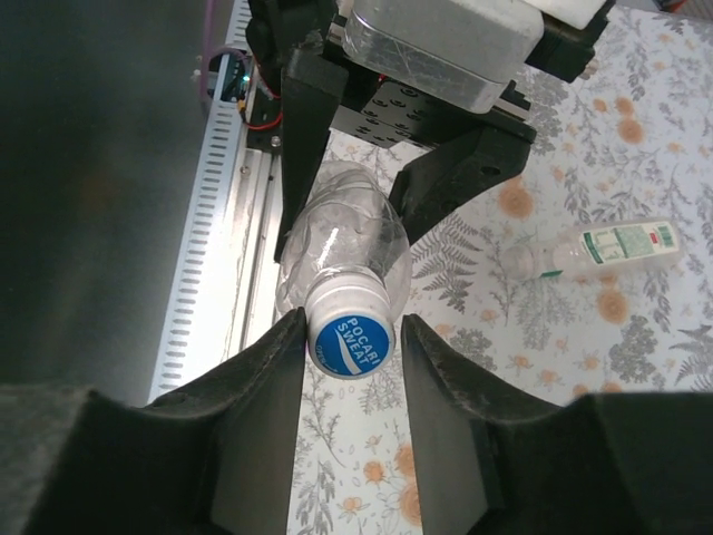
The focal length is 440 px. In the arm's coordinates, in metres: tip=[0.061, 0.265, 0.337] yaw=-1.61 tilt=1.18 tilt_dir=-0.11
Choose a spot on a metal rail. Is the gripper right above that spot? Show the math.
Metal rail: pixel (217, 245)
Where the gripper would land: (353, 322)
Gap right in the image ≈ -0.107 m
Gap up in the image ≈ 0.141 m
Image right, in the arm's axes = (cos(yaw), sin(yaw)) = (cos(-1.61), sin(-1.61)) = (-0.039, -0.999)
Image up, in the arm's axes = (-sin(yaw), cos(yaw)) = (0.999, -0.039)
Move = gap right · image right + gap up · image up = -0.107 · (-0.039, -0.999) + 0.141 · (0.999, -0.039) = (0.145, 0.101) m
Goal = tip + move = (0.061, 0.265) + (0.145, 0.101) = (0.206, 0.366) m
Distance to move = √(0.145² + 0.101²) = 0.177 m
Lined up (within 0.02 m)? 0.177 ≥ 0.02, so no
